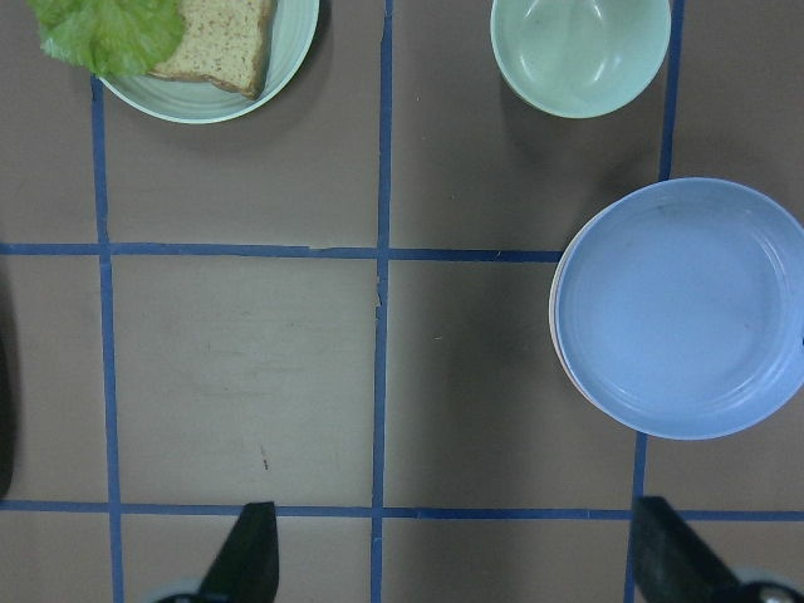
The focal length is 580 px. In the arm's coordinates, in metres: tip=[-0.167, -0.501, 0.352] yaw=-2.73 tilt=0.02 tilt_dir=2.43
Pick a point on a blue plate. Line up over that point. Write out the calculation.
Blue plate: pixel (676, 295)
Where the gripper would land: (415, 317)
Offset right in the picture ≈ 0.229 m
Offset up in the picture ≈ 0.018 m
Picture right, in the arm's axes = (cos(yaw), sin(yaw)) = (cos(-2.73), sin(-2.73)) = (-0.916, -0.400)
Picture up, in the arm's axes = (-sin(yaw), cos(yaw)) = (0.400, -0.916)
Move = offset right × picture right + offset up × picture up = 0.229 × (-0.916, -0.400) + 0.018 × (0.400, -0.916) = (-0.203, -0.108) m
Goal = tip + move = (-0.167, -0.501) + (-0.203, -0.108) = (-0.370, -0.609) m
Length of the move = √((-0.203)² + (-0.108)²) = 0.230 m
Already lined up (within 0.02 m)? 0.230 ≥ 0.02, so no
